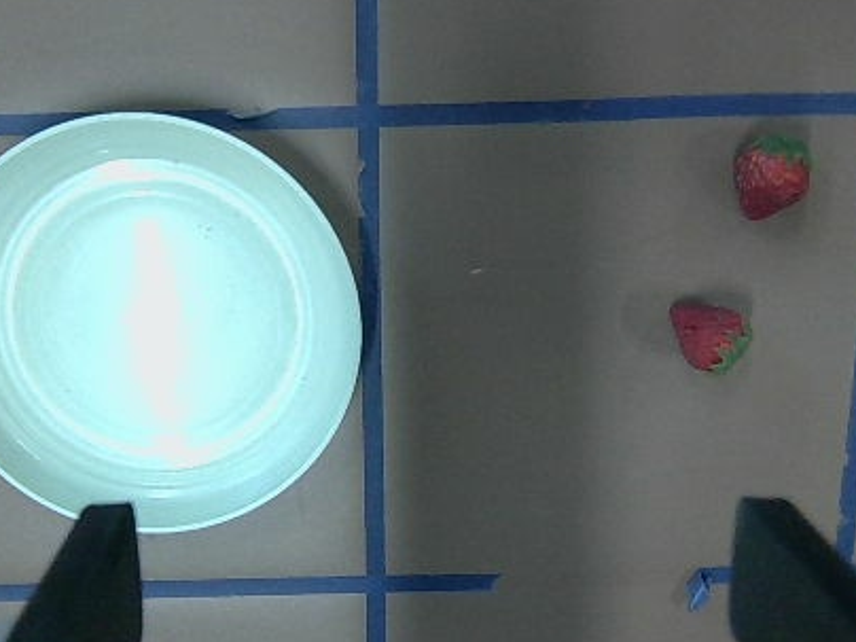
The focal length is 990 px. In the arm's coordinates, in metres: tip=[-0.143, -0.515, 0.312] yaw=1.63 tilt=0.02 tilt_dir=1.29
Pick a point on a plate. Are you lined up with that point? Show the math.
Plate: at (145, 299)
Going straight down, the gripper lands at: (390, 230)
Offset right in the picture ~ -0.115 m
Offset up in the picture ~ -0.030 m
Picture right, in the arm's axes = (cos(yaw), sin(yaw)) = (cos(1.63), sin(1.63)) = (-0.059, 0.998)
Picture up, in the arm's axes = (-sin(yaw), cos(yaw)) = (-0.998, -0.059)
Move = offset right * picture right + offset up * picture up = -0.115 * (-0.059, 0.998) + (-0.030) * (-0.998, -0.059) = (0.037, -0.113) m
Target = tip + move = (-0.143, -0.515) + (0.037, -0.113) = (-0.106, -0.628) m
Distance to move = sqrt(0.037**2 + (-0.113)**2) = 0.119 m
Lined up (within 0.02 m)? 0.119 >= 0.02, so no
